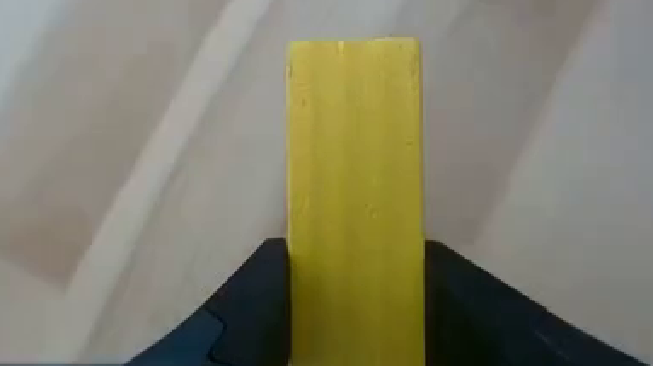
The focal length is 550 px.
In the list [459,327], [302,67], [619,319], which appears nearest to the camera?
[459,327]

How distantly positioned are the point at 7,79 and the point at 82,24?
2.7cm

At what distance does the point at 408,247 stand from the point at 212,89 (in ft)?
0.267

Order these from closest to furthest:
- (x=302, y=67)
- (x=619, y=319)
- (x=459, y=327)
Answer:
(x=459, y=327) → (x=302, y=67) → (x=619, y=319)

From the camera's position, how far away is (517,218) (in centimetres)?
14.7

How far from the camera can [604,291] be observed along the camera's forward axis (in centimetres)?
14.5

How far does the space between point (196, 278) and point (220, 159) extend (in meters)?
0.033

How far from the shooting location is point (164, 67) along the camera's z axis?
153 millimetres

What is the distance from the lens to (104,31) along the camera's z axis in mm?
155

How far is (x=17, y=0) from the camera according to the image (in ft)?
0.512

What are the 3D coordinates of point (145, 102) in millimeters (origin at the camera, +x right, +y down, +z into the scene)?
(-51, -23, 152)

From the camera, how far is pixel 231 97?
5.98 inches

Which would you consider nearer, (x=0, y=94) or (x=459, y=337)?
(x=459, y=337)

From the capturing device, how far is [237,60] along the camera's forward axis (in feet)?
0.502

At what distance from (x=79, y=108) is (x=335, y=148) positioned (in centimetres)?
9.1

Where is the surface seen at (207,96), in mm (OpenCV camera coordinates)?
(-34, -24, 152)

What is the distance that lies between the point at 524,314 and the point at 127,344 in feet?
0.355

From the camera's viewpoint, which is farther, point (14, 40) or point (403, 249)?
point (14, 40)

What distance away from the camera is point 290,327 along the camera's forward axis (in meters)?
0.093

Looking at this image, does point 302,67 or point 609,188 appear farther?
point 609,188

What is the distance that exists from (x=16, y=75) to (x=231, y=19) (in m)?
0.065

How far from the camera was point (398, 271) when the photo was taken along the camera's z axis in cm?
9.6

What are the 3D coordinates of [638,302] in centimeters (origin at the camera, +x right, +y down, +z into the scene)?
(7.8, 3.0, 14.4)
